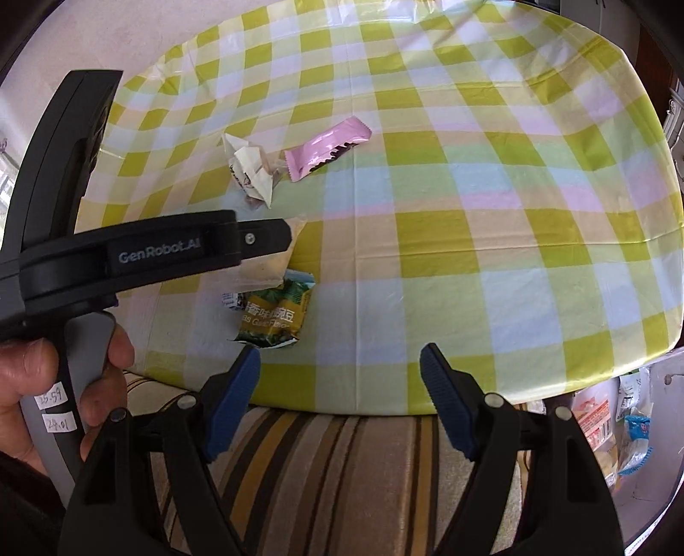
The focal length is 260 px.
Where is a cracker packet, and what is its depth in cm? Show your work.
Position in the image: (274, 313)
Edge pixels: (264, 348), (287, 270)
Span in pixels = sqrt((287 - 264)**2 + (348 - 270)**2) = 81 px
True span ~ 5.2 cm
Depth = focal length * true span / span in pixels = 260 * 5.2 / 81 = 16.7 cm
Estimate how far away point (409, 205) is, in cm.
19.8
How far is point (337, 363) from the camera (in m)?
0.16
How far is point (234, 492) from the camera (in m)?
0.10
